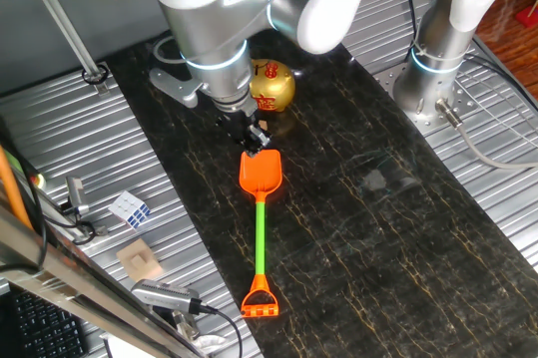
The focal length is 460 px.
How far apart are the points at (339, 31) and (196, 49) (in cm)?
20.1
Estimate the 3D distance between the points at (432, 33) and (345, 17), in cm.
44.0
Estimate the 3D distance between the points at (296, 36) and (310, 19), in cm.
3.5
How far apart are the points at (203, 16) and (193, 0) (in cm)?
2.7
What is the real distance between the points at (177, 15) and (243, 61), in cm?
13.5
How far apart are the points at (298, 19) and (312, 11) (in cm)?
2.2
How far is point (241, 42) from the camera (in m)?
0.676
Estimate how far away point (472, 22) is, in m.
0.958
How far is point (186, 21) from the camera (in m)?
0.596
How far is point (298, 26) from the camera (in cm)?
60.4
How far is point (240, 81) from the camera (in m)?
0.723
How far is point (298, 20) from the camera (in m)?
0.600
